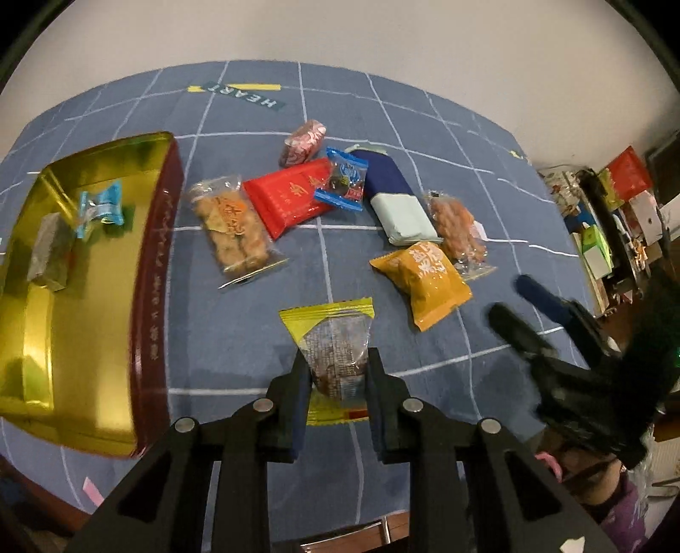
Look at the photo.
Looking at this photo, what's the depth of point <317, 202>, in inches?
That's 8.2 in.
Guess how far point <393, 300> is from the lens. Measure in inches.
8.2 in or so.
Say the depth of point <412, 252>. Measure in inches.
Approximately 8.0 in.
Say whether point <372, 126> is located less than 28 in from the camera that shot this. Yes or no?
Yes.
Compute the depth of point <539, 385> in camera coordinates. Measure in inches.
Close to 4.3 in.
